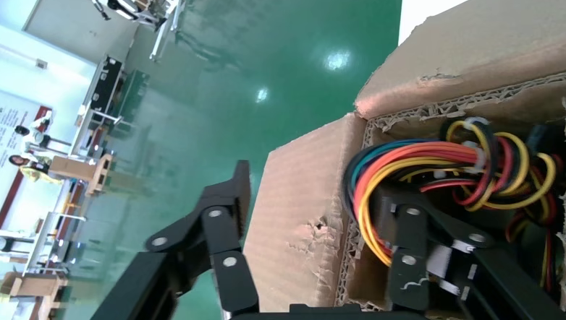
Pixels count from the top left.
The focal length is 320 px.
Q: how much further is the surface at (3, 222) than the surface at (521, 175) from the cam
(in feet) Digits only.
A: 17.0
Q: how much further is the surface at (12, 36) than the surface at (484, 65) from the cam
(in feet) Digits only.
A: 17.7
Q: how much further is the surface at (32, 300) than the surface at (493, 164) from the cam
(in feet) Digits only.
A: 15.8
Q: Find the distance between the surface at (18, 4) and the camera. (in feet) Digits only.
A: 17.9
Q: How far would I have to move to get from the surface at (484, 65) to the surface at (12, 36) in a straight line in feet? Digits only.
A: 24.7
